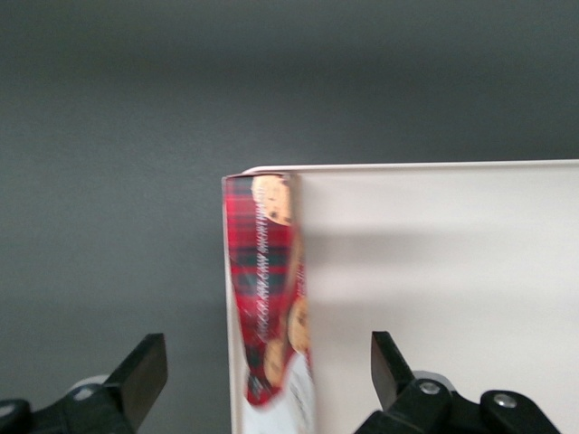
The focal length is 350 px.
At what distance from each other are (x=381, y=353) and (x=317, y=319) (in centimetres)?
16.8

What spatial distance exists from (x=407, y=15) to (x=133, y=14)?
0.729 feet

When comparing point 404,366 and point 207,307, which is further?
point 207,307

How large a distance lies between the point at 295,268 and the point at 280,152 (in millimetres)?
103

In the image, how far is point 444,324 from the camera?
0.290 m

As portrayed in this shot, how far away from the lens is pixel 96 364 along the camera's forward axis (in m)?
0.295

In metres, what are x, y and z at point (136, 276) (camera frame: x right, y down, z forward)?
(-0.130, 0.045, 0.291)

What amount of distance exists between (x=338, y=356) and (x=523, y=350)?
0.504 ft

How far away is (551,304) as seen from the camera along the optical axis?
287 mm

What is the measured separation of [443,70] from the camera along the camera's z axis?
0.282m

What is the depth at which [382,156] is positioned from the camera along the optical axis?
284 mm

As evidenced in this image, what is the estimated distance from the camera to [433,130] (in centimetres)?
28.4

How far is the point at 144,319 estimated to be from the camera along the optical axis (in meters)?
0.292

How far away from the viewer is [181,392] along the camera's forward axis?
0.296 m

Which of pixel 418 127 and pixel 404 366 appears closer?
pixel 404 366

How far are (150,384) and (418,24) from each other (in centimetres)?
30.8

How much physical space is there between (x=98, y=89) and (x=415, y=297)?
1.024 ft

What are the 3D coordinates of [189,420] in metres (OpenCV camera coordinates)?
(-0.088, 0.170, 0.298)

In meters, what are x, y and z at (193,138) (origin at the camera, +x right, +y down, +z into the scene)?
(-0.081, -0.068, 0.287)

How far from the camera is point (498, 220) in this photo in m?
0.284
